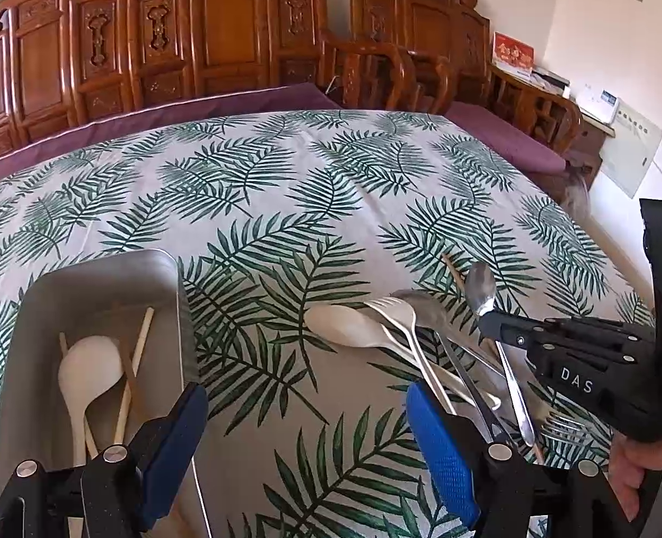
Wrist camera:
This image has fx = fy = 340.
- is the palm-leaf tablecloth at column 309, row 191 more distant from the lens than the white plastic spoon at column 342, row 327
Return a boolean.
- true
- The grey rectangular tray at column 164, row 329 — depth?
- 21.1 cm
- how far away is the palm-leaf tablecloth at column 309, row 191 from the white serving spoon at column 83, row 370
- 28.1 cm
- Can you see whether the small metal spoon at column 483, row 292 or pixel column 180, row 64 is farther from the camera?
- pixel column 180, row 64
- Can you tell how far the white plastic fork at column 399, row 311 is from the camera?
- 22.8 cm
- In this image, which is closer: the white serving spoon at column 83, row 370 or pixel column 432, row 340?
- the white serving spoon at column 83, row 370
